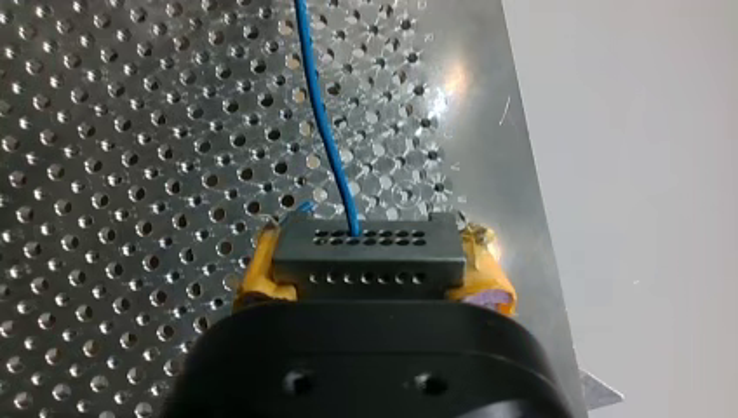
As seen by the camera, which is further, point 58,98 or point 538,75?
point 538,75

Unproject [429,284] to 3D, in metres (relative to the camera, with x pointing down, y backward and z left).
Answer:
(0.016, -0.118, -0.014)

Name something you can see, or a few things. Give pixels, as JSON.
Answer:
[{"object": "black connector", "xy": [366, 248]}]

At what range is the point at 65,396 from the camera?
286 millimetres

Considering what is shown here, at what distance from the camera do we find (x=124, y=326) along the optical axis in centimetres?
29.0

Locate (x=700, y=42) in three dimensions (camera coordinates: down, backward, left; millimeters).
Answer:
(-114, -343, -219)

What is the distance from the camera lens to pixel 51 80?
29.1 centimetres

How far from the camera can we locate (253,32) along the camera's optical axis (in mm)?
307

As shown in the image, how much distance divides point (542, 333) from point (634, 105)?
15.8cm

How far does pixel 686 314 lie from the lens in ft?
1.117

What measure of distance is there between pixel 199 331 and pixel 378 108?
0.165 meters

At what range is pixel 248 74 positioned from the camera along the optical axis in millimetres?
303

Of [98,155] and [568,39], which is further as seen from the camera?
[568,39]

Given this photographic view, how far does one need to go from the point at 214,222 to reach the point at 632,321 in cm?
26.8

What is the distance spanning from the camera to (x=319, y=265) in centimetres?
11.6

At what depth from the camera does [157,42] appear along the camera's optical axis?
29.8 centimetres

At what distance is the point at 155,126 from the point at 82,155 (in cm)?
4.3

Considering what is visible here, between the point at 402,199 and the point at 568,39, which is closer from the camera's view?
the point at 402,199
